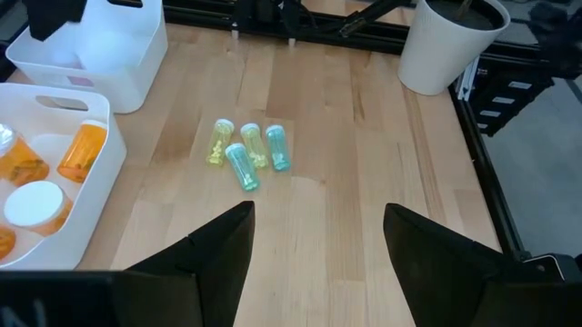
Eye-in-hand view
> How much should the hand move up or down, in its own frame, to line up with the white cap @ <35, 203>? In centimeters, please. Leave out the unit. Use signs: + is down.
6.9
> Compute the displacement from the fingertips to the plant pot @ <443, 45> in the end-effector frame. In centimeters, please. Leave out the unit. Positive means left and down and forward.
[-21.5, -7.7, 38.2]
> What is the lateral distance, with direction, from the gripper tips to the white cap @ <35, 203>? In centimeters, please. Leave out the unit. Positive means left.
25.2
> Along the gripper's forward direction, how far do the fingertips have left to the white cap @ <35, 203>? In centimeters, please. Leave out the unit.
14.7
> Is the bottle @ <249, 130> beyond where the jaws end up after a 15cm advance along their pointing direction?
Yes
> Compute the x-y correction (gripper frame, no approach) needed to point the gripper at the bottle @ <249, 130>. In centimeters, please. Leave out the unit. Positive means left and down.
[7.2, 3.7]
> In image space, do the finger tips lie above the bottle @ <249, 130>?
No
